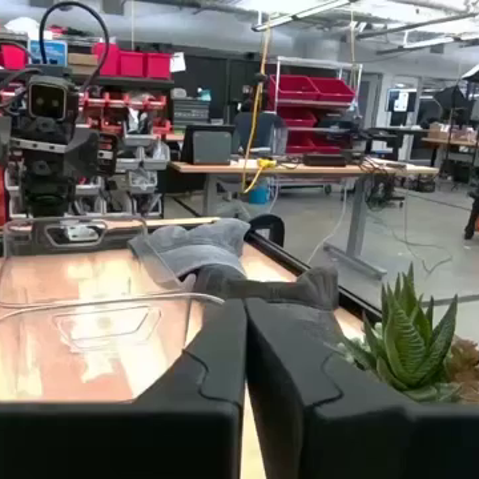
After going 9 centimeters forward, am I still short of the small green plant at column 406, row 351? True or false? true
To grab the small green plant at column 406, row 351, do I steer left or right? That's right.
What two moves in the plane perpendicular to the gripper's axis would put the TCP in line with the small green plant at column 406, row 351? It's 13.3 centimeters right and 11.7 centimeters down.
